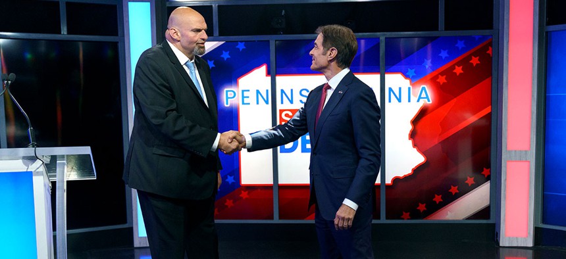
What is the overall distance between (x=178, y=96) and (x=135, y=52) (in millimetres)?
2054

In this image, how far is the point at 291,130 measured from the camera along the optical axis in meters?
2.61

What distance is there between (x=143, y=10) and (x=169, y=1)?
1.29 feet

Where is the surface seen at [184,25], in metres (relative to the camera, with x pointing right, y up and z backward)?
(-0.47, 0.50, -2.25)

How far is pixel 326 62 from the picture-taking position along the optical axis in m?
2.16

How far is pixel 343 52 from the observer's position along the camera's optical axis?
2137mm

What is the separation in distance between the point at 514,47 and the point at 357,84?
8.13ft

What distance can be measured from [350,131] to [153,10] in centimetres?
256

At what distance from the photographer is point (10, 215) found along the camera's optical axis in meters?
1.86

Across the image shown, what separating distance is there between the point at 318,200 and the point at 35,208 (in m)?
1.18

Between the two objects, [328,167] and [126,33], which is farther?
[126,33]

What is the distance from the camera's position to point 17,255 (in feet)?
6.14

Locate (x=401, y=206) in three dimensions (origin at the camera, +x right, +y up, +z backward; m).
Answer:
(1.13, -0.74, -4.48)

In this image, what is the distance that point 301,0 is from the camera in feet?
14.2

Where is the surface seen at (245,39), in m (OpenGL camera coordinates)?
(-0.35, 0.83, -4.30)

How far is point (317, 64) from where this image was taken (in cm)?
219

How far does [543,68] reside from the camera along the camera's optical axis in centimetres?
406

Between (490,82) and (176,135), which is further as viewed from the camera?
(490,82)

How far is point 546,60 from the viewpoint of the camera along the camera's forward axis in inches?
161

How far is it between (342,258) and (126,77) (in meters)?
2.68

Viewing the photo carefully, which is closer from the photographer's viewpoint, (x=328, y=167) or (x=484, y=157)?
(x=328, y=167)
